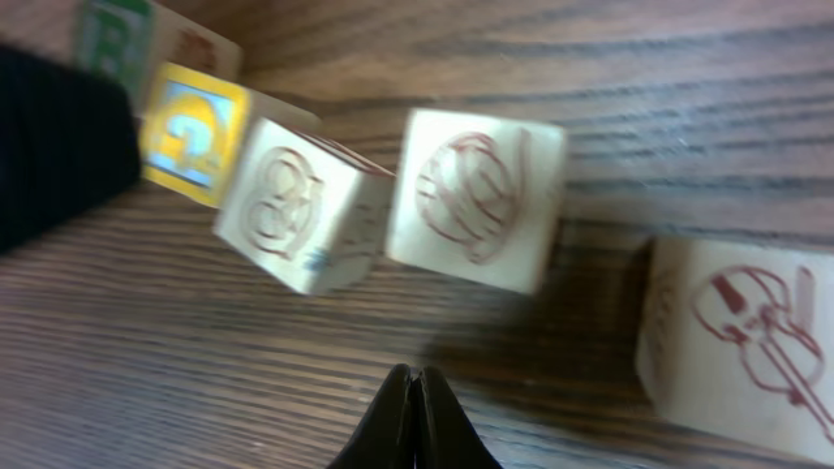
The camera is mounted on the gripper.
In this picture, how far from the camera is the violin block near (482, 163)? about 3.0 in
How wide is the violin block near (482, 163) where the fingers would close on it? about 1.2 in
